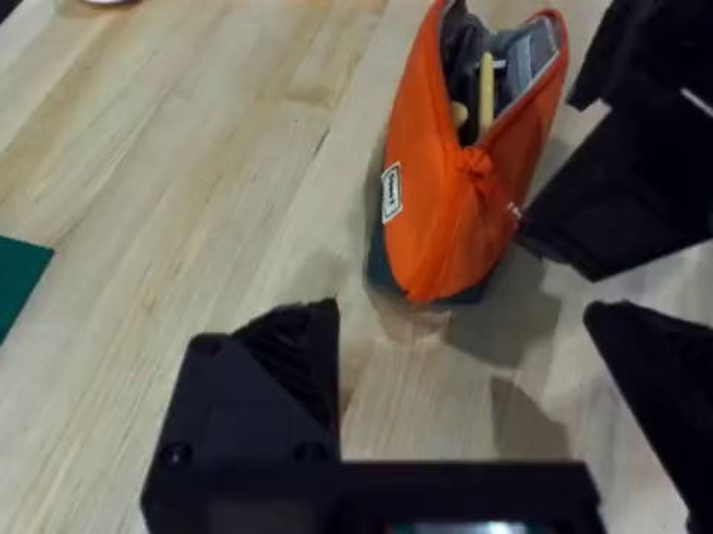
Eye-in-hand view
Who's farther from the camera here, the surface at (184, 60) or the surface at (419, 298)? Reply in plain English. My answer is the surface at (184, 60).
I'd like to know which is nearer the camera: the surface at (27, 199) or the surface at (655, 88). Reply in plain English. That would be the surface at (655, 88).
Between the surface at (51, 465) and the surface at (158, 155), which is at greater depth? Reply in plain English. My answer is the surface at (158, 155).
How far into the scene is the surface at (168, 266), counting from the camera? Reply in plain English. Around 370 mm.
